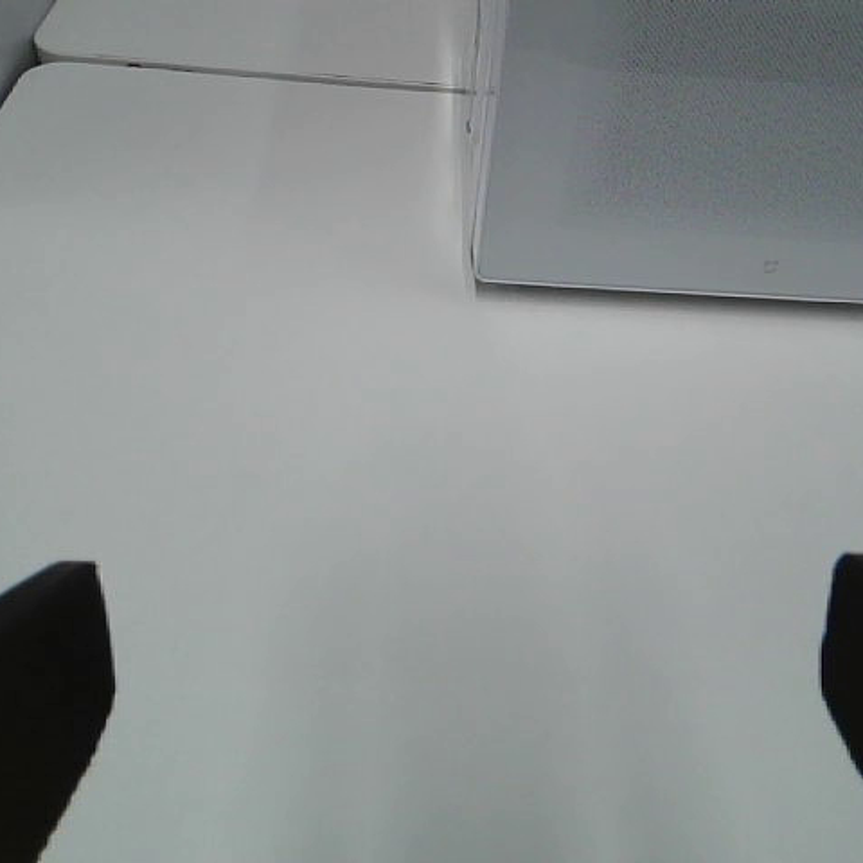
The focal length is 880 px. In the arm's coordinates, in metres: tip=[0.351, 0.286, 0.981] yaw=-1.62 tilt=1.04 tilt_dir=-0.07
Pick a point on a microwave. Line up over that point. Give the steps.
Microwave: at (765, 153)
Going straight down, the gripper lands: below the image
Gap right in the image ≈ 0.159 m
Gap up in the image ≈ 0.327 m
Image right, in the arm's axes = (cos(yaw), sin(yaw)) = (cos(-1.62), sin(-1.62)) = (-0.049, -0.999)
Image up, in the arm's axes = (-sin(yaw), cos(yaw)) = (0.999, -0.049)
Move = gap right · image right + gap up · image up = 0.159 · (-0.049, -0.999) + 0.327 · (0.999, -0.049) = (0.319, -0.175) m
Goal = tip + move = (0.351, 0.286) + (0.319, -0.175) = (0.670, 0.111) m
Length of the move = √(0.319² + (-0.175)²) = 0.364 m
Lined up already (within 0.02 m)? 0.364 ≥ 0.02, so no
